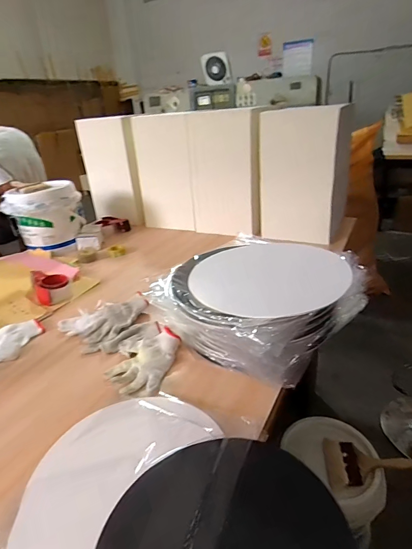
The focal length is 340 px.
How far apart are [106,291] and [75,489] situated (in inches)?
23.93

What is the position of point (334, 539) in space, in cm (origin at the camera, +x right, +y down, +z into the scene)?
(14.9, 30.7, 39.8)

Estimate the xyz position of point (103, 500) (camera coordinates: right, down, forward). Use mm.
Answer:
(-139, 305, 464)

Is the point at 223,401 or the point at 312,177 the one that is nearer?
the point at 223,401

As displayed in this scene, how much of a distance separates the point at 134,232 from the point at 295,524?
1294 mm

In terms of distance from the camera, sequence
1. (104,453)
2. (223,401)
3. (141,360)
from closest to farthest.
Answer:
(104,453) < (223,401) < (141,360)

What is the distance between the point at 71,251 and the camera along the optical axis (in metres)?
1.310

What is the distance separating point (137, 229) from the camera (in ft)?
5.063

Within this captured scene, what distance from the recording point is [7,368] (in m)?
0.761

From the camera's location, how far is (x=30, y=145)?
83.33 inches

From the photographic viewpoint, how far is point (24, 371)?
756mm

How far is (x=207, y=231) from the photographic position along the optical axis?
4.755ft

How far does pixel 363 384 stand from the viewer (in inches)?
68.12

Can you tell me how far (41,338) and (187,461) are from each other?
510 mm

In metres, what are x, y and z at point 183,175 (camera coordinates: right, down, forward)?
(-0.090, -0.402, 1.398)

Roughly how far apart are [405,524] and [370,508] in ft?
2.310

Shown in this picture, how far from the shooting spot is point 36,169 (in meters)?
2.171

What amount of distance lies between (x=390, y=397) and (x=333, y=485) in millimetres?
1033

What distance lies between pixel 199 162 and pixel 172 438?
106.9 cm

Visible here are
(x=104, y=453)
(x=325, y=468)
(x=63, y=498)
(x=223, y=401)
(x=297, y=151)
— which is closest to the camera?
(x=63, y=498)

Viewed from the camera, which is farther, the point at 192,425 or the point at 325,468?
the point at 325,468

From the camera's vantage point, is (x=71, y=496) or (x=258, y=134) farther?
(x=258, y=134)

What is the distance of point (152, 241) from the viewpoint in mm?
1399
